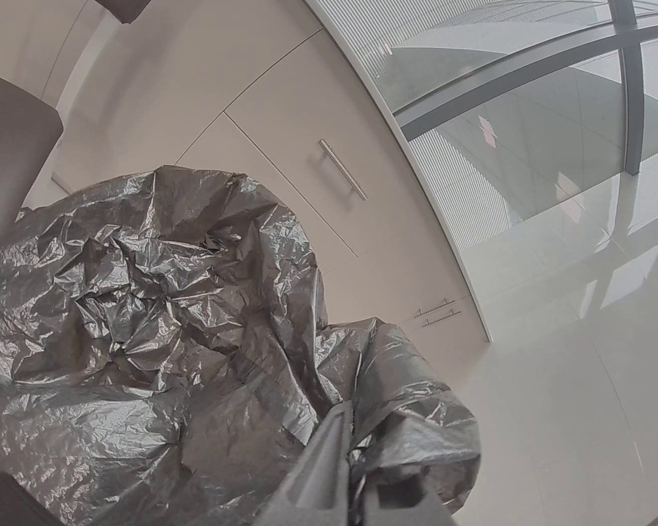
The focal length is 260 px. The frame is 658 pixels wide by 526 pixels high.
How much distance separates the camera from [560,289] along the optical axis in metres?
0.898

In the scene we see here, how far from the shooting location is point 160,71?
13.87 inches

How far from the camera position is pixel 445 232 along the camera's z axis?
600mm

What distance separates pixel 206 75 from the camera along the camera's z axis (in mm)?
368

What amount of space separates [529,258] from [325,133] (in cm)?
122.2

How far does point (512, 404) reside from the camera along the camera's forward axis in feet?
2.571

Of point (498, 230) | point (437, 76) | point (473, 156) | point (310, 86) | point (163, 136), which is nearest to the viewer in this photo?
point (310, 86)

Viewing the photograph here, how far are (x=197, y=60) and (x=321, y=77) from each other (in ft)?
0.710

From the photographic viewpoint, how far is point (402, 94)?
0.850 meters

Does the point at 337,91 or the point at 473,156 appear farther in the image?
the point at 473,156

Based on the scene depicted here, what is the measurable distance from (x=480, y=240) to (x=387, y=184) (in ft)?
3.511

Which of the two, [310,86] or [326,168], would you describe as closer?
[310,86]

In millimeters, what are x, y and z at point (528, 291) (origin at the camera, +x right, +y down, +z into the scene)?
(938, 127, 1000)

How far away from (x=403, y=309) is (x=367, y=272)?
0.741ft

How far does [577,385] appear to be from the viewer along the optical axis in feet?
2.142

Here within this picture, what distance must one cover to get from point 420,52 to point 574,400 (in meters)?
1.415

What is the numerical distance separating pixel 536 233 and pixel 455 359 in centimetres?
81.6

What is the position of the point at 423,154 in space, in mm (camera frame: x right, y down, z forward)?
(380, -448, 969)

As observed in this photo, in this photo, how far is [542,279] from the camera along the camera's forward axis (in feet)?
3.221

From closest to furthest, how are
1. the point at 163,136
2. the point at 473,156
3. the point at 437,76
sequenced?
1. the point at 163,136
2. the point at 437,76
3. the point at 473,156

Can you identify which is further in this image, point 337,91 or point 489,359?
point 489,359

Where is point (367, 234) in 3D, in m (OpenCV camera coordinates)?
(0.092, -0.069, 0.609)

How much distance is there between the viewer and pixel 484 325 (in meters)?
0.901
